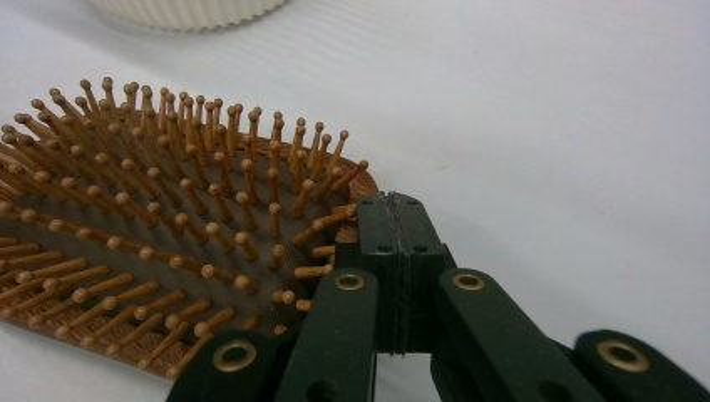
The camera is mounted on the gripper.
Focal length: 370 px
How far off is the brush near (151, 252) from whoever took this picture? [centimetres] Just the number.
9.0

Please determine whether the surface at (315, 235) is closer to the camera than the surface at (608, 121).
Yep.

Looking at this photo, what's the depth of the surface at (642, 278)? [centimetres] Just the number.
12.2

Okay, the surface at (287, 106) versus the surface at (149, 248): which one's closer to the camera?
surface at (149, 248)

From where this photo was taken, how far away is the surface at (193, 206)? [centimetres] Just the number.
10.7

